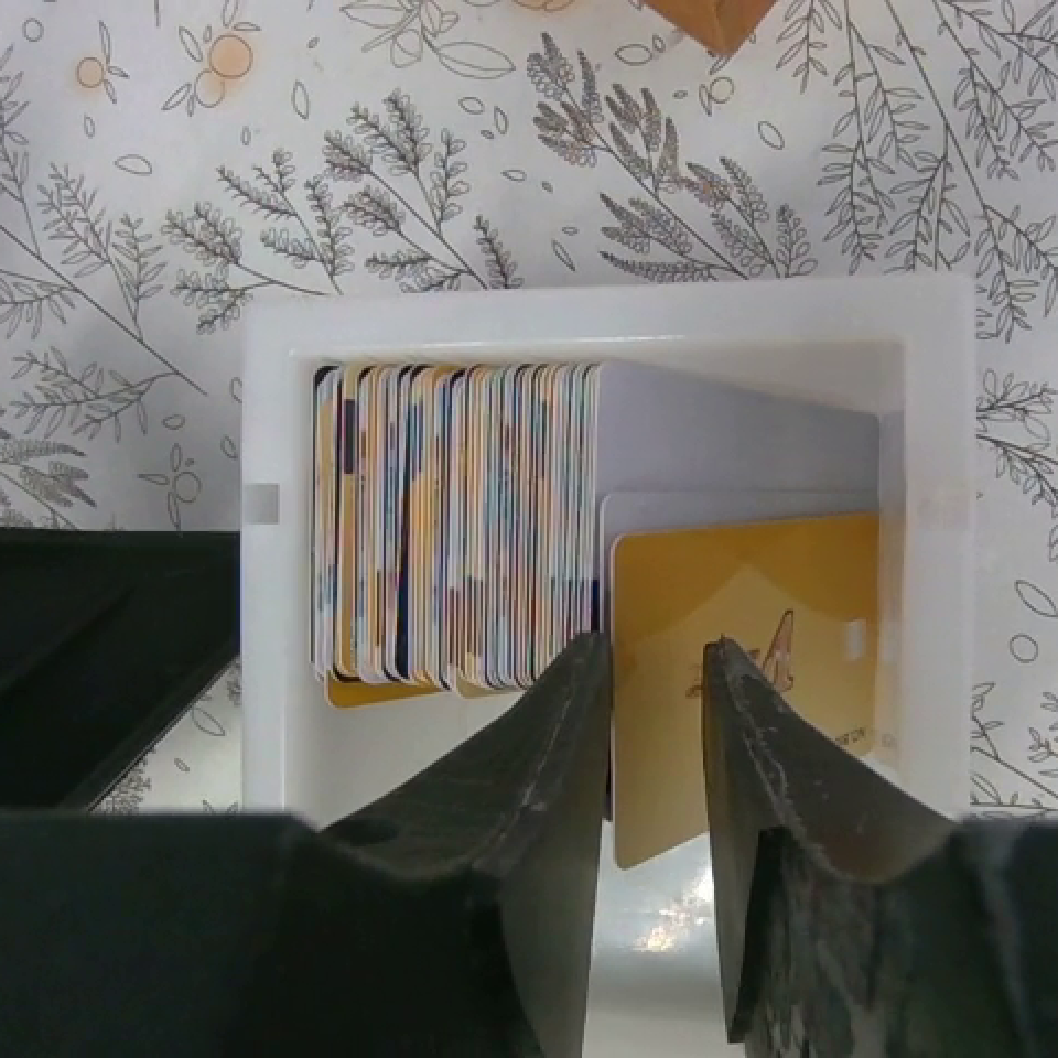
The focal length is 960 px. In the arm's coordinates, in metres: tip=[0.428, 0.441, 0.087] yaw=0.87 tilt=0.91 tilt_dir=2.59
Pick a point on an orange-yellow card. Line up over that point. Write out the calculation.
Orange-yellow card: at (770, 583)
Where the gripper would land: (654, 656)
Error right in the image ≈ 0.017 m
Error up in the image ≈ 0.011 m
Image right, in the arm's axes = (cos(yaw), sin(yaw)) = (cos(0.87), sin(0.87)) = (0.645, 0.764)
Image up, in the arm's axes = (-sin(yaw), cos(yaw)) = (-0.764, 0.645)
Move = error right × image right + error up × image up = 0.017 × (0.645, 0.764) + 0.011 × (-0.764, 0.645) = (0.003, 0.020) m
Goal = tip + move = (0.428, 0.441) + (0.003, 0.020) = (0.431, 0.461) m
Distance to move = √(0.003² + 0.020²) = 0.02022 m
Lined up before the move (within 0.02 m)? 0.02022 ≥ 0.02, so no
